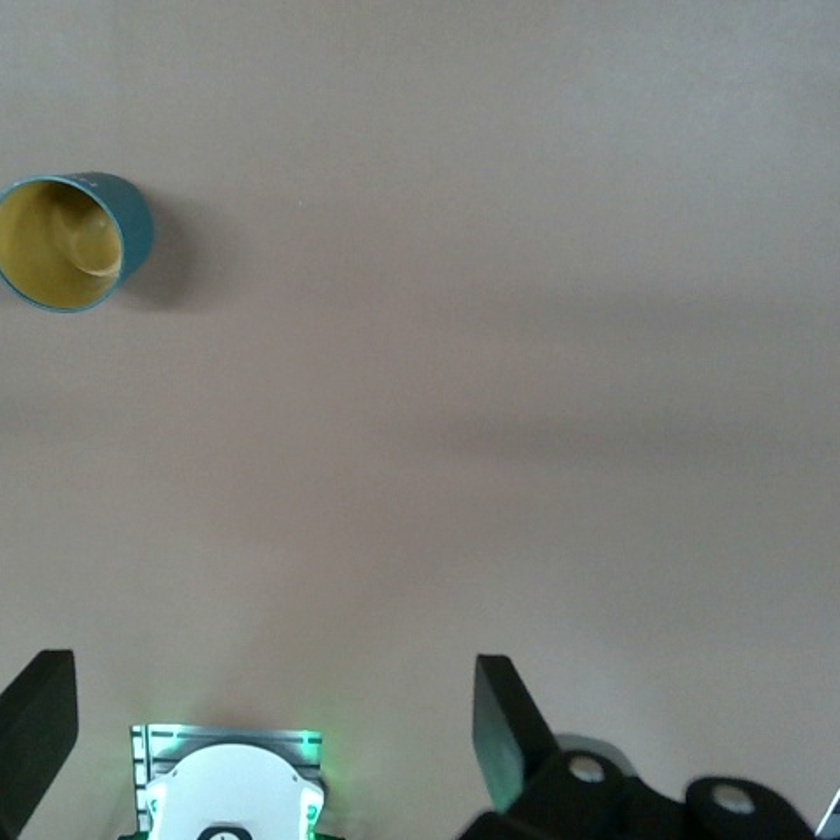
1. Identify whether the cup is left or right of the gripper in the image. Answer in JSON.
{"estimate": "left"}
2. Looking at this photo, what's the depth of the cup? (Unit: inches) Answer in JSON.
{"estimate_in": 19.5}
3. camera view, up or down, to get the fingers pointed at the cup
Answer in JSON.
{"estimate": "up"}
